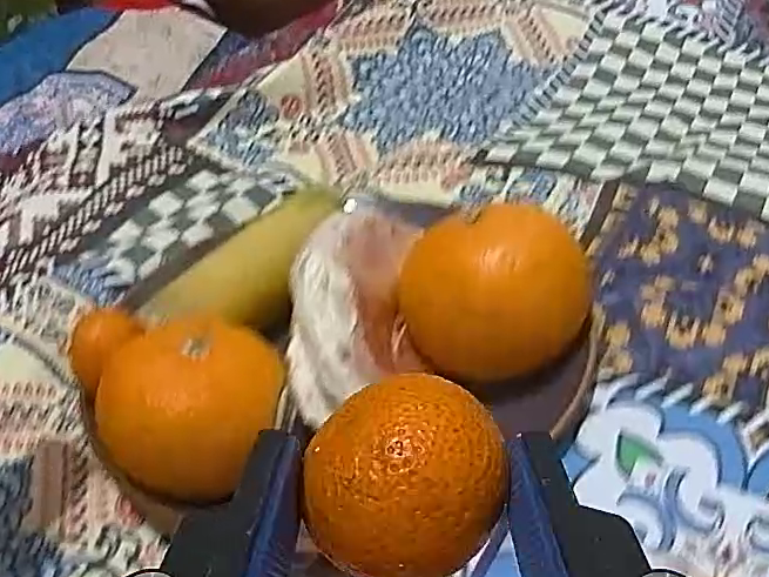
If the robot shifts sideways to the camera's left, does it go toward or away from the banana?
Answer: Toward.
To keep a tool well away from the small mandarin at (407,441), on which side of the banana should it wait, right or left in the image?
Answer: Left.
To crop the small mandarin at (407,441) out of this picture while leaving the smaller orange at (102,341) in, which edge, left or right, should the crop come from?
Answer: Right.
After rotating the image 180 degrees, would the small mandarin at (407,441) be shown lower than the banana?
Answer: No.
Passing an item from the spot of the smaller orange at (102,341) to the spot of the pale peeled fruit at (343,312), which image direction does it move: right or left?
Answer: Right.
